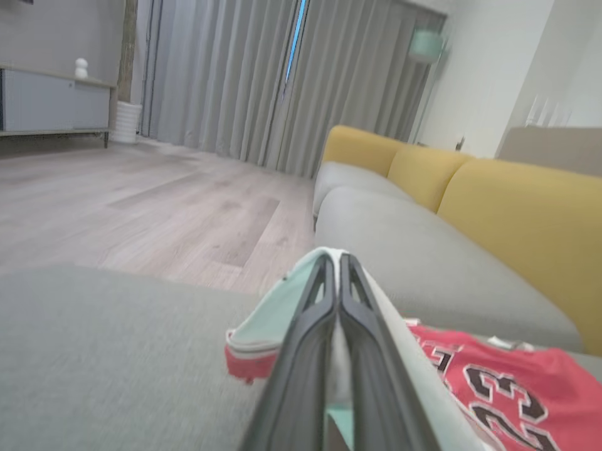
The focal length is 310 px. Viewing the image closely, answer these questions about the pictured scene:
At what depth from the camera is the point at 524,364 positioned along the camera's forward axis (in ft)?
0.973

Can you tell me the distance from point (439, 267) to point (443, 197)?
1.001 metres

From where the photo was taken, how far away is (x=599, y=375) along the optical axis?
14.32 inches

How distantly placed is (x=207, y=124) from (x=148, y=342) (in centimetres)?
360.0

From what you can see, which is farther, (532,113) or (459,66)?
(459,66)

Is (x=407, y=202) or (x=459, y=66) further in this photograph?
(x=459, y=66)

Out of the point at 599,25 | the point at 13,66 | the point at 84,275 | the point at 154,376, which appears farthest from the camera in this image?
the point at 13,66

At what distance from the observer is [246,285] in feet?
3.647

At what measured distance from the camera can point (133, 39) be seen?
8.994 ft

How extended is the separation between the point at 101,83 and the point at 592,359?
9.578 ft

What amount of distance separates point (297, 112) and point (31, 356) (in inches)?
138.06

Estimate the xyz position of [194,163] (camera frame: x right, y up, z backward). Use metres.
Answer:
(-0.953, 0.560, -2.897)

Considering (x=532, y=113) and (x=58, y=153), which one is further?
(x=58, y=153)

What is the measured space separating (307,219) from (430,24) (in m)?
2.736

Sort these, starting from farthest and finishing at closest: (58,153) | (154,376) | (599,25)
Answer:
1. (58,153)
2. (599,25)
3. (154,376)

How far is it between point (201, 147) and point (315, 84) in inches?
57.21

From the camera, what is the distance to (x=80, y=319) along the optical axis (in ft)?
0.961

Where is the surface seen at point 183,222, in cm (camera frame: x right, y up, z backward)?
(-55.6, 1.5, -153.0)

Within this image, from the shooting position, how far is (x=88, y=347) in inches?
10.17

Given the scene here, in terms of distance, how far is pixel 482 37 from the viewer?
2180 mm

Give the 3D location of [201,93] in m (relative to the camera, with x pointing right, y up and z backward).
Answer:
(-1.058, 1.419, -3.466)

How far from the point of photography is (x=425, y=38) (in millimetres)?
2700

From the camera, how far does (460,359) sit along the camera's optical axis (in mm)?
287
